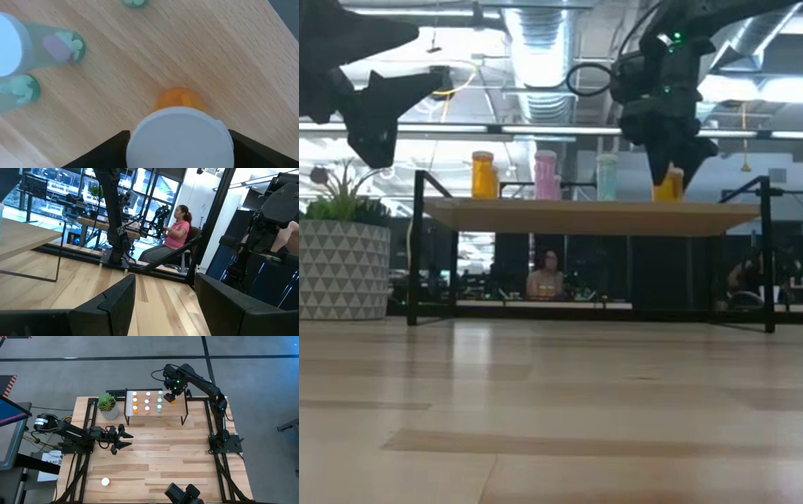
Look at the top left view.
<question>From the tips of the fingers, how far is it to the wide orange bottle at pixel column 180, row 156, in mm? A rough figure will do.</question>
<answer>~26 mm</answer>
